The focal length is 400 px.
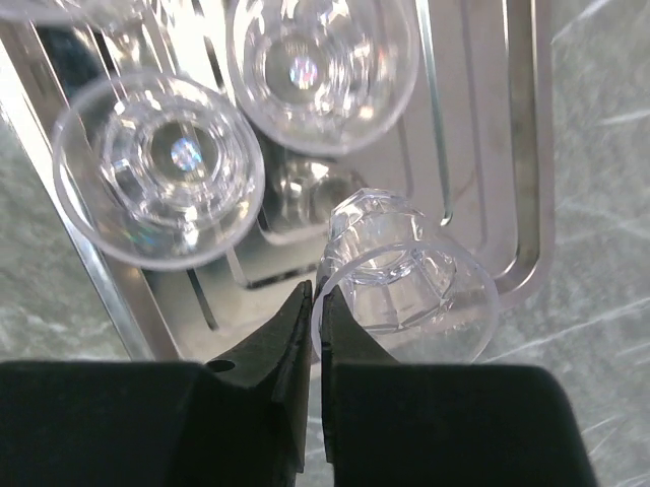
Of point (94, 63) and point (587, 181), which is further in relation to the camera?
point (587, 181)

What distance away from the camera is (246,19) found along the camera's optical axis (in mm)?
181

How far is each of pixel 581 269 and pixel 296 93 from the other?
0.757 ft

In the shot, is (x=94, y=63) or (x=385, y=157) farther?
(x=385, y=157)

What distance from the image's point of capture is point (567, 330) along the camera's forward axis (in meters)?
0.296

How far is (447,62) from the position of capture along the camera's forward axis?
21.0 centimetres

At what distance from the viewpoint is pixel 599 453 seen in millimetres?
356

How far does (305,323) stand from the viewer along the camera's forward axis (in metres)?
0.103

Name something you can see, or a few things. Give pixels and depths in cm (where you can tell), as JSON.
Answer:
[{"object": "flat rectangular silver metal tray", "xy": [528, 152], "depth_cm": 23.4}, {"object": "held glass", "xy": [406, 276]}]

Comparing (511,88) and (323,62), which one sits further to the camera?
(511,88)

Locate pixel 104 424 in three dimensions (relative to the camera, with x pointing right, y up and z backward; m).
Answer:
(-0.018, -0.014, -0.031)

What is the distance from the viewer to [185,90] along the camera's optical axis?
0.185 m

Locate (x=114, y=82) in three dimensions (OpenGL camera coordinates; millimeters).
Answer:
(-97, 71, -176)

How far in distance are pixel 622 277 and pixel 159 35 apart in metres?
0.335

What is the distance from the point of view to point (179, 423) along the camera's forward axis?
1.21 inches

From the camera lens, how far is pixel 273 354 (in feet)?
0.263

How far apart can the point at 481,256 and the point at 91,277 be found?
224 mm

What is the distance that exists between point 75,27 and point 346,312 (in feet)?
0.551
